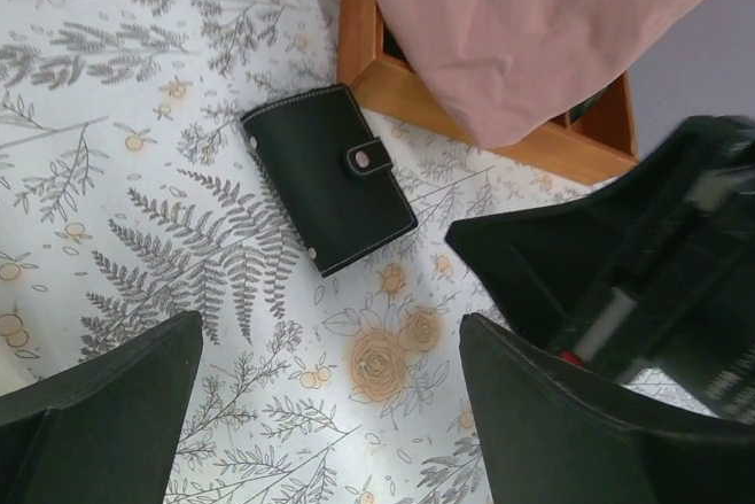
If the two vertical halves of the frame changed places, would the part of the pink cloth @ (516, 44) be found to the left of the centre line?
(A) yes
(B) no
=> A
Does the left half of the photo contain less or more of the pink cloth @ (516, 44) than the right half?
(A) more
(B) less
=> B
